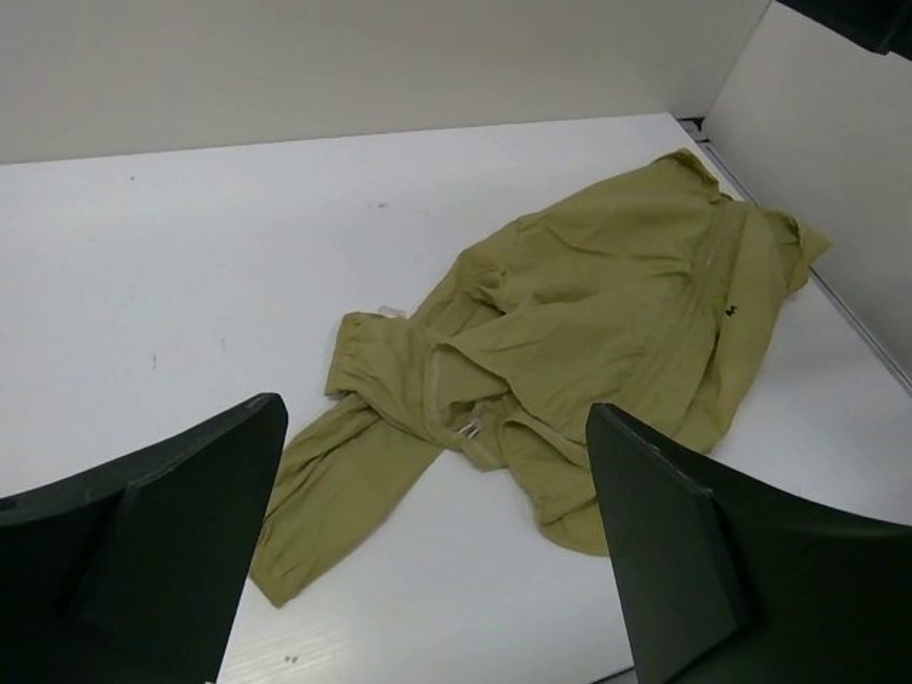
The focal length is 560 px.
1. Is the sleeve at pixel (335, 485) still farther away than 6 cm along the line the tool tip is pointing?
Yes.
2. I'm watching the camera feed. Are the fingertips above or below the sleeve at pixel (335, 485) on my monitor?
Above.
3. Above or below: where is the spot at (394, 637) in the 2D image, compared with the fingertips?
Below.
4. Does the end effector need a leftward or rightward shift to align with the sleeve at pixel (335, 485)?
Left.
